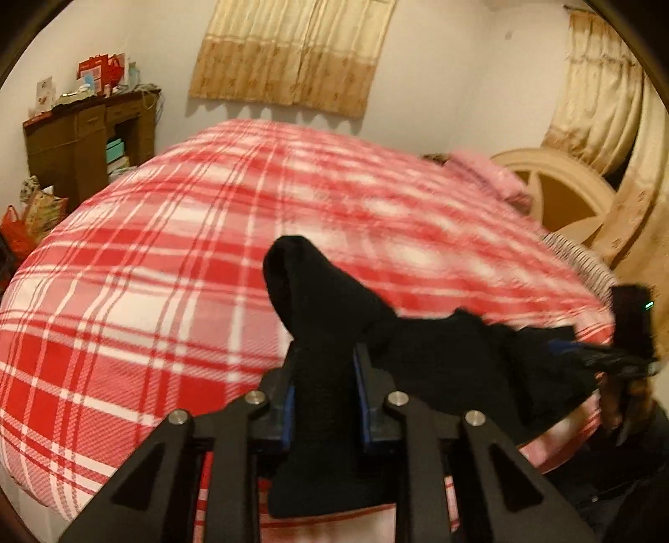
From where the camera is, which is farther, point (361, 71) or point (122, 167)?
point (361, 71)

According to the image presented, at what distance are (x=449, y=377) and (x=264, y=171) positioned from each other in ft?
1.55

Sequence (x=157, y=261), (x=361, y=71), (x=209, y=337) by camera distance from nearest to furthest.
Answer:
(x=209, y=337)
(x=157, y=261)
(x=361, y=71)

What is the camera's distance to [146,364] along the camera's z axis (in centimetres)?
13.4

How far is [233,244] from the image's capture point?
10.48 inches

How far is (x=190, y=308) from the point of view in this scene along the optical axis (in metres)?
0.18

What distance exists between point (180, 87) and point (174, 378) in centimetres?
250.7

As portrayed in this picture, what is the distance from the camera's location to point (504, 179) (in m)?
1.15

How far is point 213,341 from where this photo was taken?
0.17 metres

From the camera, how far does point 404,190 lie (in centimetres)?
64.6

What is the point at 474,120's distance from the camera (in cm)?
172.9

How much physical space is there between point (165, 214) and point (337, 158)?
23.69 inches

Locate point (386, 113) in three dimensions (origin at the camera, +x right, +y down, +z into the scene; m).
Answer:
(0.542, -1.568, 1.917)

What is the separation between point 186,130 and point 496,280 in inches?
98.01

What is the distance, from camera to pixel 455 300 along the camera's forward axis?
31.4cm

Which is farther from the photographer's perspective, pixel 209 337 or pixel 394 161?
pixel 394 161

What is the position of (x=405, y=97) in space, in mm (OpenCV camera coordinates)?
(722, -1722, 1810)
